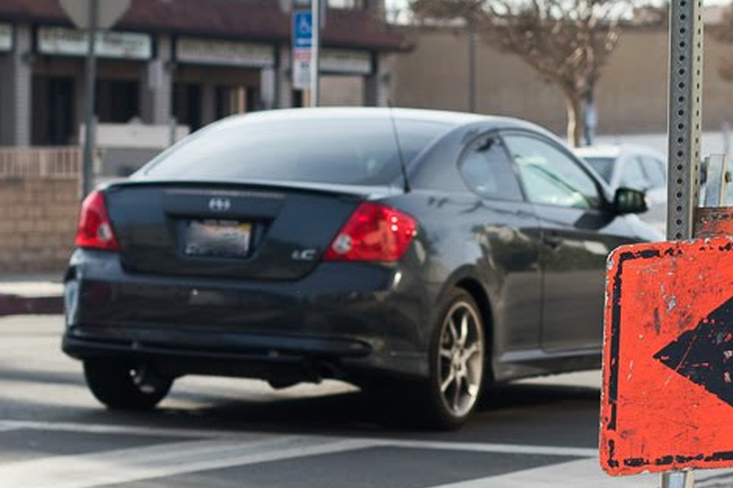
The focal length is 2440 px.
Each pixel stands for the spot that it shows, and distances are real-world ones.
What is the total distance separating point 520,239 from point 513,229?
0.23 feet

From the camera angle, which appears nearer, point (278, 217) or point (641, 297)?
point (641, 297)

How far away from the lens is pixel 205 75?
70.6 metres

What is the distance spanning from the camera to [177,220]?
469 inches

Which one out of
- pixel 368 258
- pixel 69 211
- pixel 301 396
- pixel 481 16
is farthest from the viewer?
pixel 481 16

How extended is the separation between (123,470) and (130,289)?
161cm

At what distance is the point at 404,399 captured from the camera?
11.9 metres

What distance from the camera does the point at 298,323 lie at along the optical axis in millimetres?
11615

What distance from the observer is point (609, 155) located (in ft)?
87.3

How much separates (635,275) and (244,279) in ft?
20.0

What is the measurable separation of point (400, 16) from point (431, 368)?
2520 inches

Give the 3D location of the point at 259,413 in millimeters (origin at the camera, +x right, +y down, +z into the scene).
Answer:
(-564, 897, 12879)

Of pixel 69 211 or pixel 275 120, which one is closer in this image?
pixel 275 120

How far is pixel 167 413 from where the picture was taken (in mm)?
12800

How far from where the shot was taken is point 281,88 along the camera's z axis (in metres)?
71.2

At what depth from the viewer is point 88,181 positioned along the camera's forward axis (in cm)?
2547

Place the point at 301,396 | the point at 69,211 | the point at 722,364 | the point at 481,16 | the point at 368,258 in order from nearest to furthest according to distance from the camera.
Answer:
1. the point at 722,364
2. the point at 368,258
3. the point at 301,396
4. the point at 69,211
5. the point at 481,16

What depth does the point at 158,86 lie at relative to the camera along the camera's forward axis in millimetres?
65734

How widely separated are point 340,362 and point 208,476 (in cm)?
141

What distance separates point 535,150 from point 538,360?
1221 millimetres

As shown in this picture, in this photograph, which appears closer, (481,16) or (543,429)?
(543,429)

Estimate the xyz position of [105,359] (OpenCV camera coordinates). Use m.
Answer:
(-1.31, 0.58, 12.31)

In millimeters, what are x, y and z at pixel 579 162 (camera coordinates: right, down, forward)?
(1170, -446, 13377)
